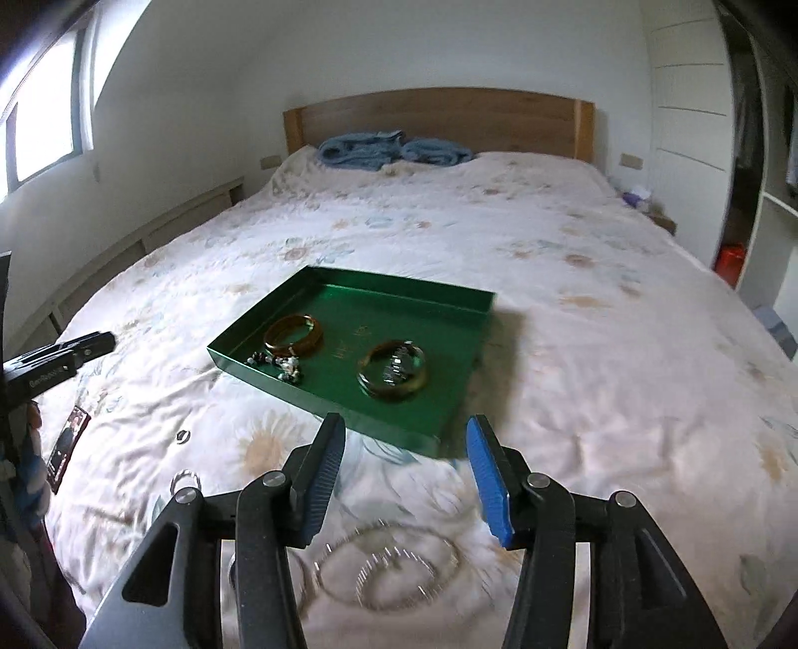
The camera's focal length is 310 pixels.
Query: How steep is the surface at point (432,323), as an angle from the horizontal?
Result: 2 deg
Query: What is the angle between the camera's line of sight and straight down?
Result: 54 deg
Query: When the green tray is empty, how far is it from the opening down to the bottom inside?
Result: 1.0 inches
